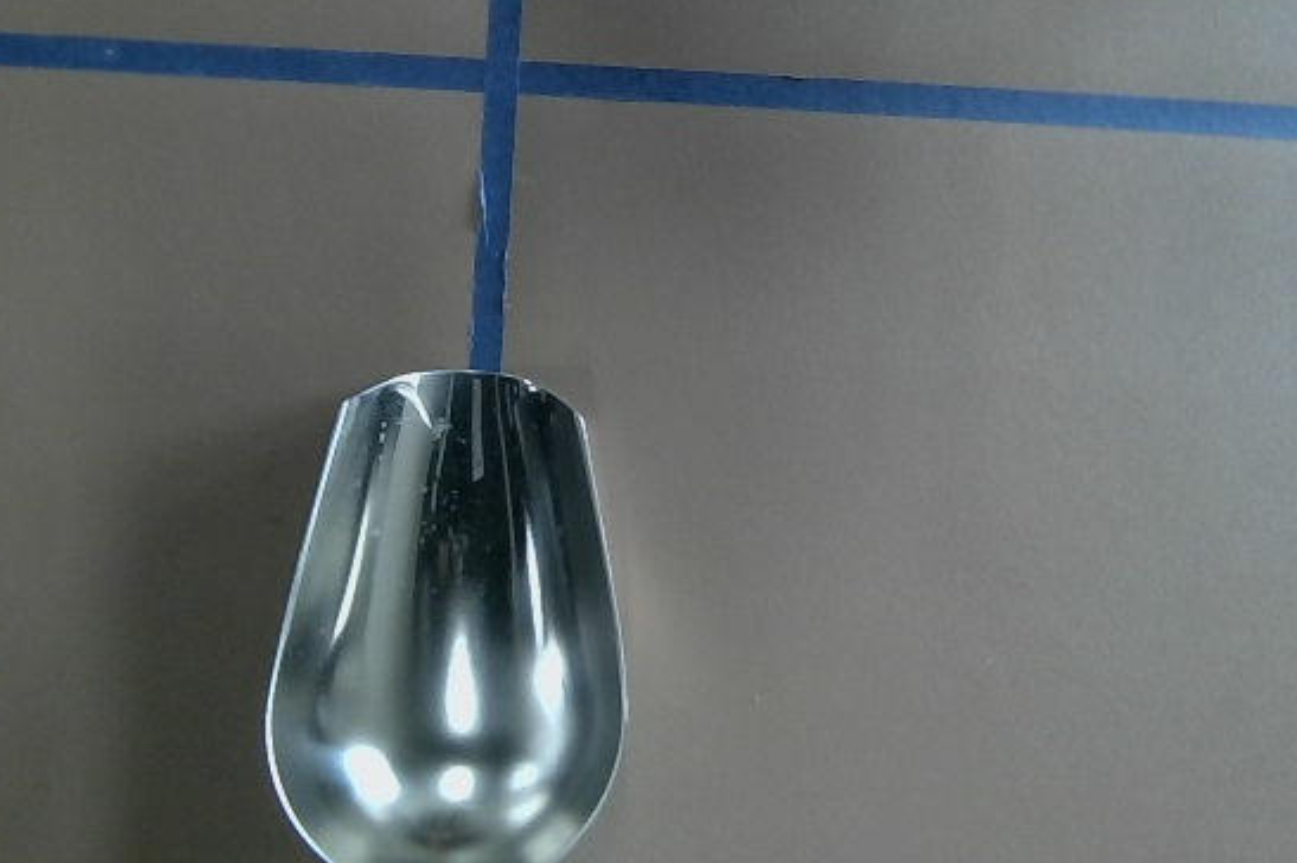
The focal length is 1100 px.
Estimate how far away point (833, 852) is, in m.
0.34
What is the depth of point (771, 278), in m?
0.33
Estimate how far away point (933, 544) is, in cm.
33.6
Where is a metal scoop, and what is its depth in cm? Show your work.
Pixel: (444, 695)
Edges: (273, 676), (619, 745)
Apparent size = √((619 - 273)² + (745 - 676)²) = 353 px
Physical size ≈ 9.7 cm
Depth = focal length × physical size / apparent size = 1100 × 9.7 / 353 = 30.2 cm
